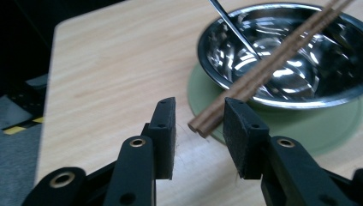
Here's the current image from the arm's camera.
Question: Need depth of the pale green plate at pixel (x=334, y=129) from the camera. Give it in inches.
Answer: 5.8 in.

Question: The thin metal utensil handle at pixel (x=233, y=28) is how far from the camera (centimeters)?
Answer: 18.4 cm.

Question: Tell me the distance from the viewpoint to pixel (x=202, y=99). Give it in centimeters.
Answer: 18.6 cm.

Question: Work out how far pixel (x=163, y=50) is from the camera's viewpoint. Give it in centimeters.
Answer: 25.6 cm.

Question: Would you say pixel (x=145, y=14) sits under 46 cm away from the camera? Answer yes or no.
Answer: Yes.

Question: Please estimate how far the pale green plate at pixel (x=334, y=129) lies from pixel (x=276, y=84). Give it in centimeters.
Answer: 5.7 cm.

